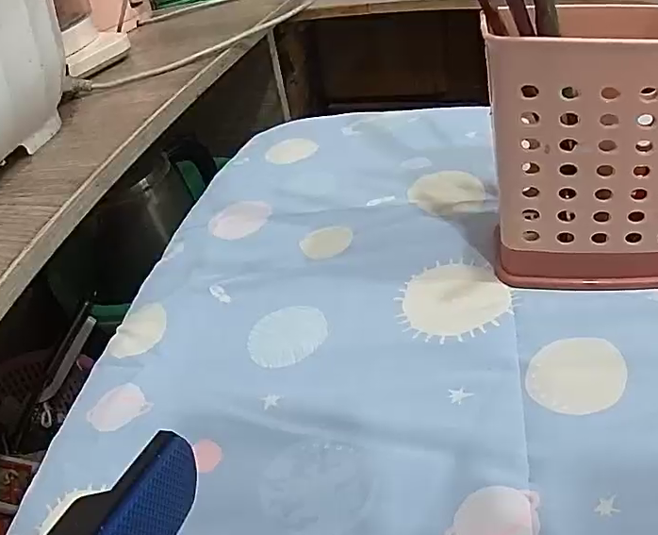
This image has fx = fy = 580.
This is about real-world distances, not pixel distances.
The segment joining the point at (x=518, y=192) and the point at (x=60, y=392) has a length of 572 mm.
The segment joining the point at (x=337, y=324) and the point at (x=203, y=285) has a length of 104 mm.
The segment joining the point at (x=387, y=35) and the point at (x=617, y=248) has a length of 665 mm.
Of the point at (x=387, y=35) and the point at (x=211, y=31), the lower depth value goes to the point at (x=211, y=31).
